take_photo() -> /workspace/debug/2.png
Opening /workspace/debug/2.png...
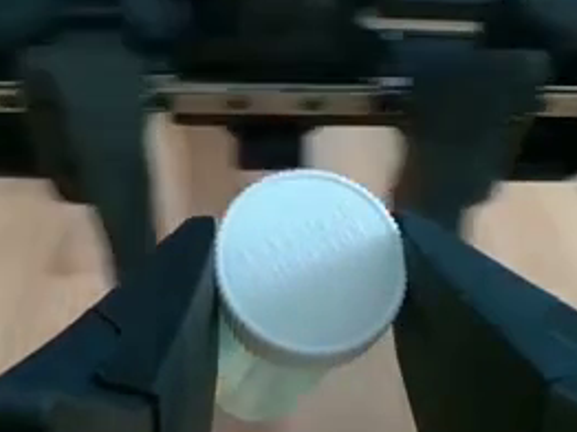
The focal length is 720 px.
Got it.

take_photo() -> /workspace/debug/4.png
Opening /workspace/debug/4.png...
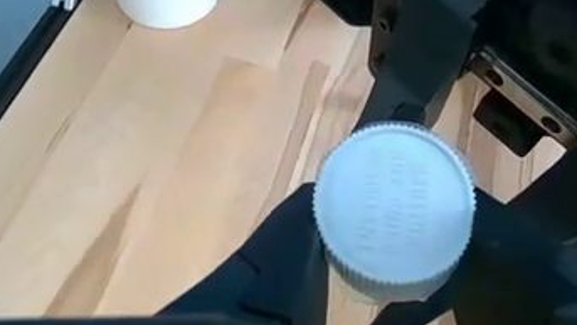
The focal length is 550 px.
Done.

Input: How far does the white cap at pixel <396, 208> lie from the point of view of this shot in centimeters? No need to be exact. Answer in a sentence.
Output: It's about 9 cm away.
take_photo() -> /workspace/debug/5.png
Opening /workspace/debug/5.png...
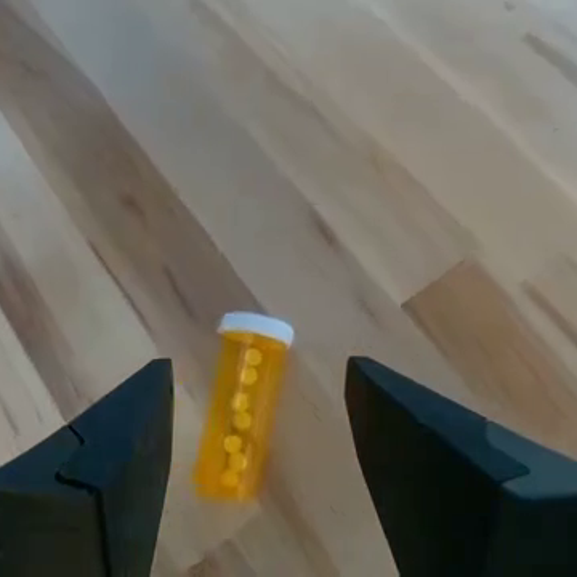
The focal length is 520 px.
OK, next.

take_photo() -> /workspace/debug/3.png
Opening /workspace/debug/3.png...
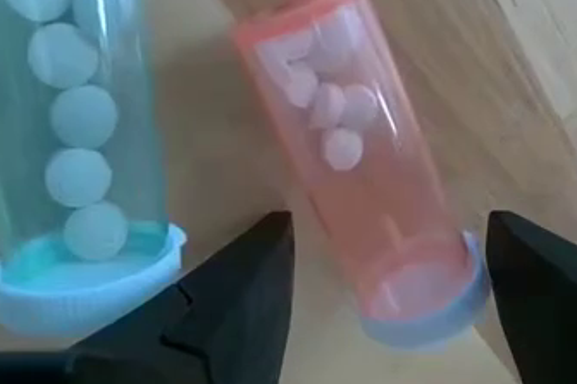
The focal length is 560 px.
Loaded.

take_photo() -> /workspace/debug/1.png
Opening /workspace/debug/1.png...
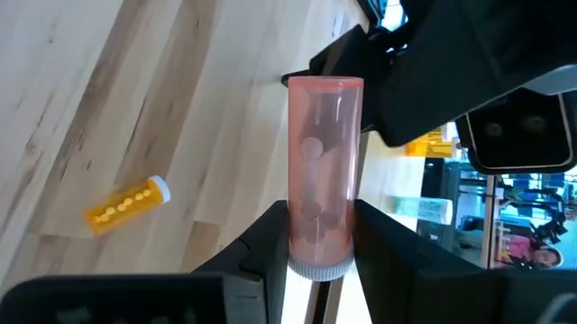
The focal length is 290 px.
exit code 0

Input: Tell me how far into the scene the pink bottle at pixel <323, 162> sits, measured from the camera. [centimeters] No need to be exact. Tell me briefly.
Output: 10 cm.
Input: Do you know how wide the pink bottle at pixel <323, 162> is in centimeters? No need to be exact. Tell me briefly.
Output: Around 2 cm, I'd say.
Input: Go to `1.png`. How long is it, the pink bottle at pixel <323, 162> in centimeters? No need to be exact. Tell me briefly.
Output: 7 cm or so.
